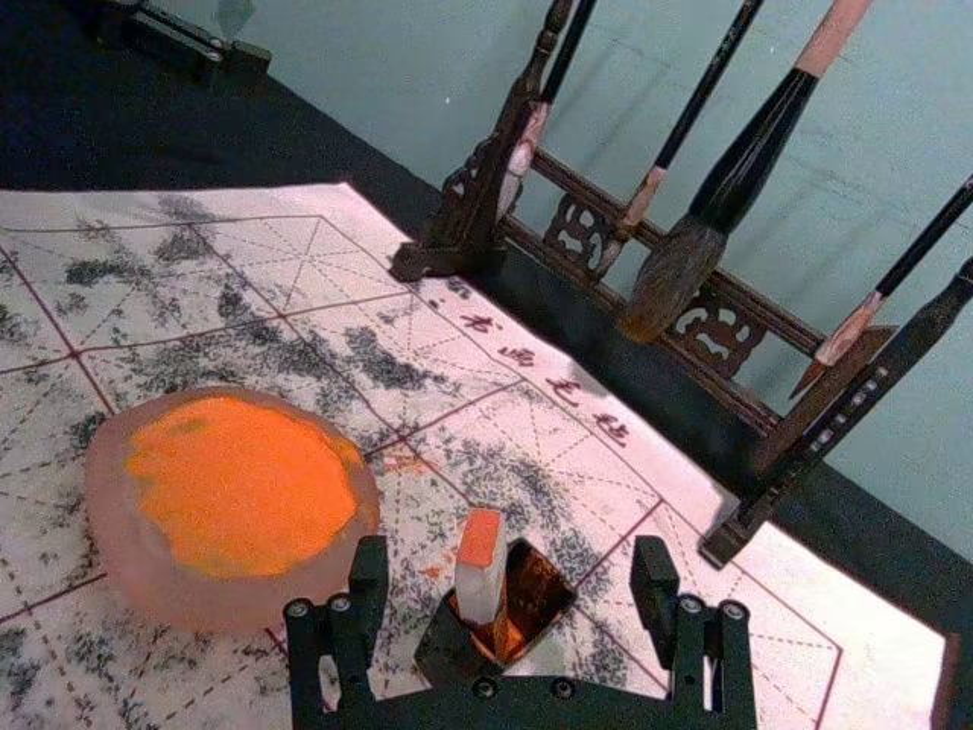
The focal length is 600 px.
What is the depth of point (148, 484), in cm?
19.5
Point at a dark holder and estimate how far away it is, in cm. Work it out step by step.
Position in the image: (453, 654)
Edges: (423, 672), (556, 568)
Apparent size = sqrt((556 - 423)^2 + (672 - 568)^2) = 169 px
Physical size: about 5.3 cm
Distance from the camera = focal length * physical size / apparent size = 600 * 5.3 / 169 = 18.8 cm
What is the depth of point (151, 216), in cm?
34.8
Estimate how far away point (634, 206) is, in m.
0.319
